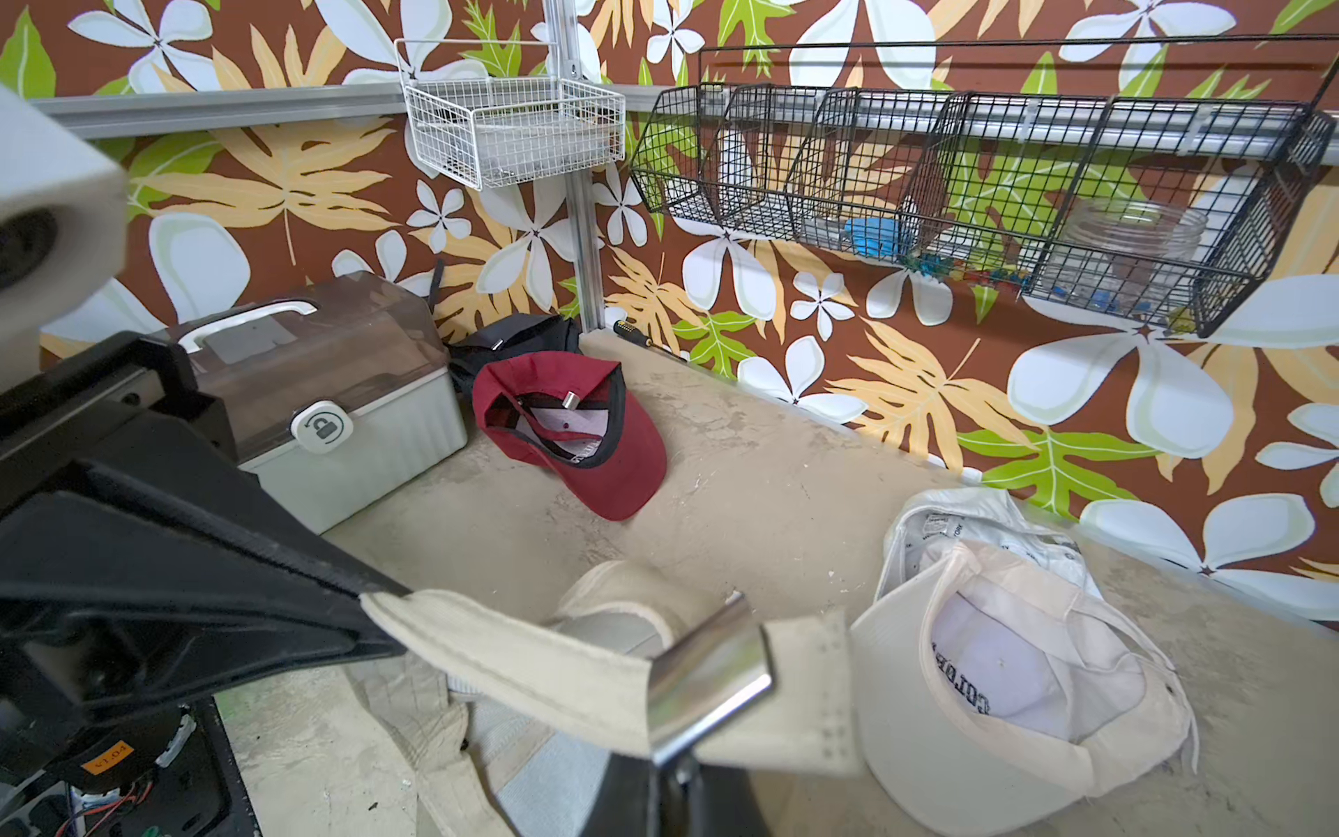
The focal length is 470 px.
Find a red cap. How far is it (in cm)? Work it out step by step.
Position in the image: (593, 437)
Opposite edges: (491, 363), (664, 475)
Apparent size = sqrt((664 - 491)**2 + (475 - 363)**2) = 206 px
Physical size ~ 25.7 cm
Depth = focal length * physical size / apparent size = 470 * 25.7 / 206 = 58.6 cm
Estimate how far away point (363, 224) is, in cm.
64.8
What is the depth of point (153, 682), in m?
0.120
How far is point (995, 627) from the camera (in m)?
0.453
